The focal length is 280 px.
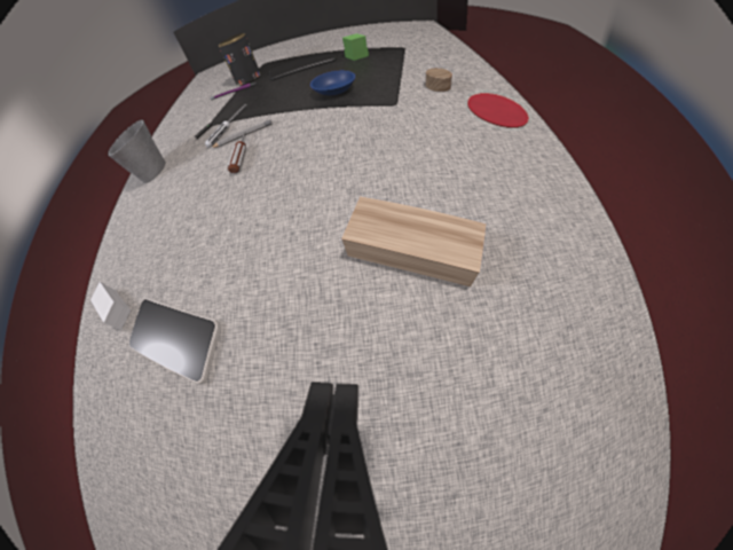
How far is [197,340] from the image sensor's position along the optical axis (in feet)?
0.782

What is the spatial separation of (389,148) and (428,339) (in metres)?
0.240

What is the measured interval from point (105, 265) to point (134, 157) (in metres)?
0.191

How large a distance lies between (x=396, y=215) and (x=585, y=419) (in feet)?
0.863

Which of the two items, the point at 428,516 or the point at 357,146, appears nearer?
the point at 428,516

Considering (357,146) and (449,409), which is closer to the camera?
(449,409)

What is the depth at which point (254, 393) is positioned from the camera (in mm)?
220

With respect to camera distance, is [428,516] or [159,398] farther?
[159,398]

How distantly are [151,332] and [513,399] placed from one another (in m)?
0.380

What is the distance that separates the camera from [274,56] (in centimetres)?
56.1

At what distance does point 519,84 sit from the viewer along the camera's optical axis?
1.392 meters

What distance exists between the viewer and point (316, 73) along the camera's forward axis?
45.8 centimetres

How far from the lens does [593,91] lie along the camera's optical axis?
1.386m

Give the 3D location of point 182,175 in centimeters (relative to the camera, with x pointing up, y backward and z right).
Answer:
(16.6, -37.1, -30.9)

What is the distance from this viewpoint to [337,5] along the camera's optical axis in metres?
0.538

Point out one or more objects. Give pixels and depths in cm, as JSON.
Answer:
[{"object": "bowl", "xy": [332, 81], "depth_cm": 41.6}, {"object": "box", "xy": [110, 306], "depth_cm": 24.2}, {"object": "screwdriver", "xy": [237, 156], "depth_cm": 33.8}, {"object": "coaster", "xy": [497, 110], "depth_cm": 34.2}, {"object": "phone", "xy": [175, 339], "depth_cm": 24.1}, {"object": "block", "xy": [416, 240], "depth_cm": 22.9}]

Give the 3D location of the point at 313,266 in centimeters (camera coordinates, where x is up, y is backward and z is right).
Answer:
(0.8, -26.7, -5.2)

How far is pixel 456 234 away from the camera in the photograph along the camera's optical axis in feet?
0.744
